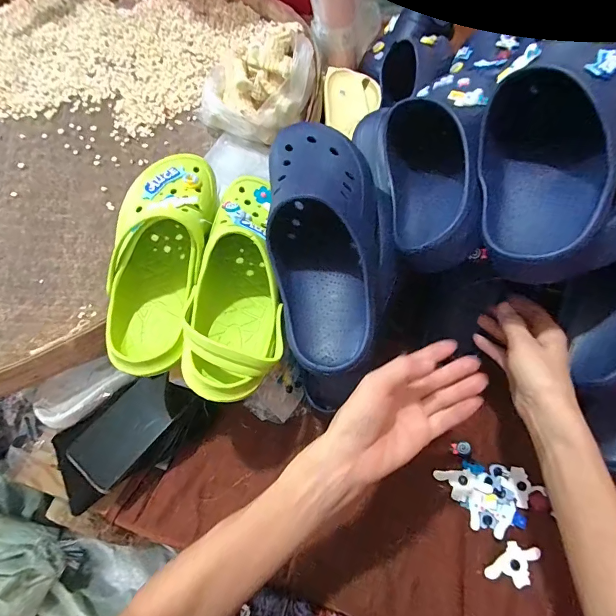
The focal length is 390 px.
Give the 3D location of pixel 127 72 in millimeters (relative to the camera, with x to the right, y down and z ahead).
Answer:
(-409, -536, 880)

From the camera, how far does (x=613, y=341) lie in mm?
398

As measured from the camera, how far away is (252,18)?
39.11 inches

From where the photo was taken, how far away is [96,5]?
1040 mm

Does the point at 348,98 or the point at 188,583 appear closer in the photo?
the point at 188,583

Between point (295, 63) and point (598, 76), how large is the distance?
0.49 meters

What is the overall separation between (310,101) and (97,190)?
0.43 metres

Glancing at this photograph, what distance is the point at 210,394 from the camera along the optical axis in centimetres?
37.8

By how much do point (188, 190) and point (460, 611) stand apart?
22.56 inches

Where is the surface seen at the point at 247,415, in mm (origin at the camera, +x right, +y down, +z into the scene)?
(-83, 147, 532)

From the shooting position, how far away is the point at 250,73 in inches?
28.11

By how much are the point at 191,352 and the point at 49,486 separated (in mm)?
337

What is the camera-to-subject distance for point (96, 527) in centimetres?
51.3

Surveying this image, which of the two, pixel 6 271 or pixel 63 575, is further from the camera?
pixel 63 575

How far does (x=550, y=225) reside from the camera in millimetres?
352

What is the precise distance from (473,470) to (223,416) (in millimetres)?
326

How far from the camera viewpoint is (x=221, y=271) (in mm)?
473

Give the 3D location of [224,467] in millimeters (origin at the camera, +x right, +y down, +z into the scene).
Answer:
(-109, 210, 510)

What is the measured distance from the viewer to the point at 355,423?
0.967 ft

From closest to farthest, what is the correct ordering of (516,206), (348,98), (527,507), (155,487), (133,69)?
(516,206), (527,507), (155,487), (348,98), (133,69)

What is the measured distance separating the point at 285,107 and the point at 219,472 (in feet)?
1.93

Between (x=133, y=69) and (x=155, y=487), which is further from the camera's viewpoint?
(x=133, y=69)

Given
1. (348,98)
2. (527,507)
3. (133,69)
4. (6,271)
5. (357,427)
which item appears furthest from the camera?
(133,69)
